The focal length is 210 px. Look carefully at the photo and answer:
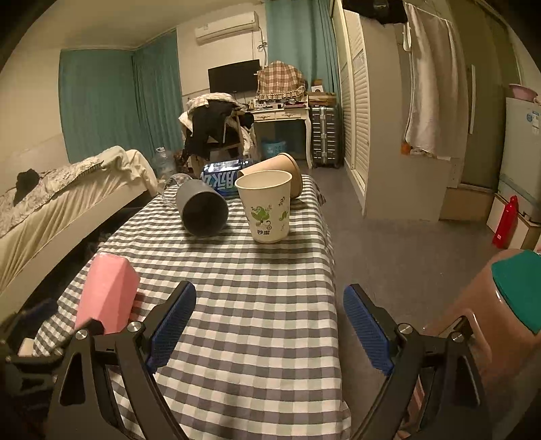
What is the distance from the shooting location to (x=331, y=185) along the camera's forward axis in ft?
5.965

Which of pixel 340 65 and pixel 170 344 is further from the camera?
pixel 340 65

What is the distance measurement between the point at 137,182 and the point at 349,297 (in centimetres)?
170.2

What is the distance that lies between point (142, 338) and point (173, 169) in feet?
9.865

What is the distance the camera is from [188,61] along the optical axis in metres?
2.207

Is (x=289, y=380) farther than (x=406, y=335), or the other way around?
(x=289, y=380)

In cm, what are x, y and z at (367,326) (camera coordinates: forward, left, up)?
(7.9, -4.3, -4.4)

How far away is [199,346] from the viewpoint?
15.5 cm

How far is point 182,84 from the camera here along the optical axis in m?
2.447

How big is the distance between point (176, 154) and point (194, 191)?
2.843 metres

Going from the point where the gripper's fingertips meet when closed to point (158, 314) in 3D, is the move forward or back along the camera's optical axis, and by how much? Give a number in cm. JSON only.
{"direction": "back", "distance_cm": 5.4}

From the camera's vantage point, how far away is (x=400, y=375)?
0.045 metres

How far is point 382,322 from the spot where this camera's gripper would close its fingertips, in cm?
7.3

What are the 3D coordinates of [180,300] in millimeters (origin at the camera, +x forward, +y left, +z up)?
(88, 43, -35)

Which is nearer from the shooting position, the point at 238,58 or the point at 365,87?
the point at 365,87

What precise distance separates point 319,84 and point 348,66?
774 millimetres

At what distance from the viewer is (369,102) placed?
35.63 inches

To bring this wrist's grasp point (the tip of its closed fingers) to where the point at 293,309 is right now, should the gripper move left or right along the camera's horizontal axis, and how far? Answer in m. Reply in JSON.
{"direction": "right", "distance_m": 0.020}

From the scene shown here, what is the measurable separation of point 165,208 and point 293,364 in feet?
1.313

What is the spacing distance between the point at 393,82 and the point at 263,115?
1.568 meters

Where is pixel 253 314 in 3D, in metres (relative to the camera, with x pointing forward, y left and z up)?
(0.184, 0.016, -0.082)

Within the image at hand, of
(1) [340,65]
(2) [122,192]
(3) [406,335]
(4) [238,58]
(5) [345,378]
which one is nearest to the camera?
(3) [406,335]

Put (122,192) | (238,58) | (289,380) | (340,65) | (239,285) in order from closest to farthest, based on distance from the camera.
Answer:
(289,380) < (239,285) < (122,192) < (340,65) < (238,58)

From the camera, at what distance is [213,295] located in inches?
8.15

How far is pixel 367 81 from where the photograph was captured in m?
0.843

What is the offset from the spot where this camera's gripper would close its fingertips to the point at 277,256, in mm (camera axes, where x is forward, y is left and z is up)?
(123, -7, 1)

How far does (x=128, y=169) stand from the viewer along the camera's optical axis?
1.228m
